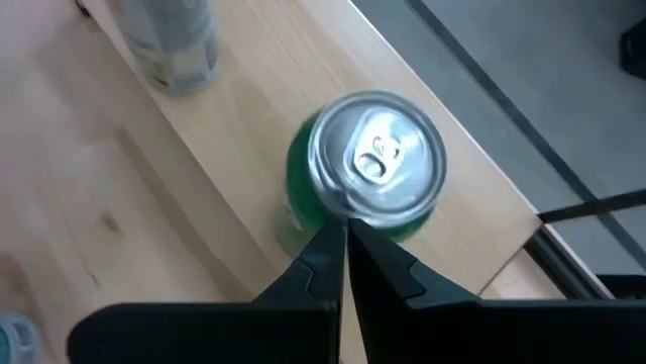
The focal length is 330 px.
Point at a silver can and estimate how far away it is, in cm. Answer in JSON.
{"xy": [167, 26], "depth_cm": 17.8}
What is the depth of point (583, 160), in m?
1.420
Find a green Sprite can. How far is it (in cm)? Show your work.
Pixel: (366, 155)
Edges: (287, 178), (446, 157)
Size in the image = √((446 − 287)² + (178 − 157)²) = 160 px
Physical size ≈ 6.2 cm
Depth = focal length × physical size ÷ size in the image = 330 × 6.2 ÷ 160 = 12.8 cm
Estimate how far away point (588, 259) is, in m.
1.274
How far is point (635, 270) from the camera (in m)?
1.296
